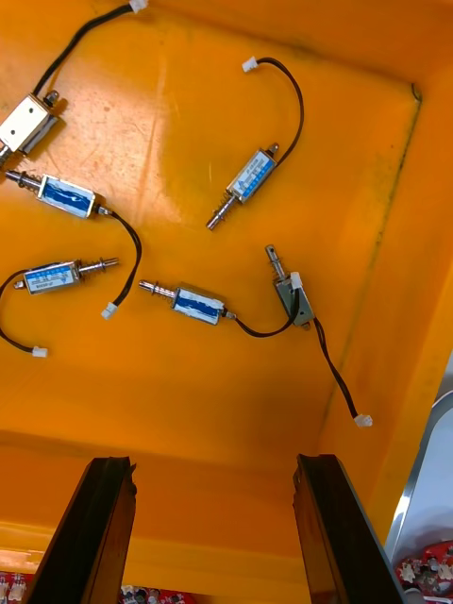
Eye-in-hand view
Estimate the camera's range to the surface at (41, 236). ~219 millimetres
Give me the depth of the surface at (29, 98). ~191 millimetres
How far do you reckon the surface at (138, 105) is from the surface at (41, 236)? ~95 millimetres
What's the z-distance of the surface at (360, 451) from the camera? ~215 millimetres
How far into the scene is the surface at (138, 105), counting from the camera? ~210 millimetres
